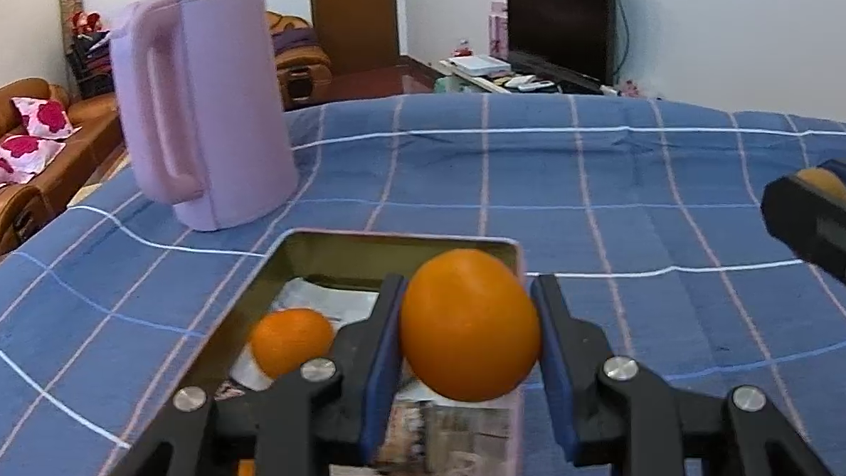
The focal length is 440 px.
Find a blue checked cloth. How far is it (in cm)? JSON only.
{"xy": [633, 199], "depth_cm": 36.8}
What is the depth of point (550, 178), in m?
0.39
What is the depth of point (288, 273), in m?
0.26
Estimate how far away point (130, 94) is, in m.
0.23
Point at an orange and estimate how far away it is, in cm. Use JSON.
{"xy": [467, 318], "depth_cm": 9.2}
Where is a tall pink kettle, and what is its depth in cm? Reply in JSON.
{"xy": [191, 55], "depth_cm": 28.0}
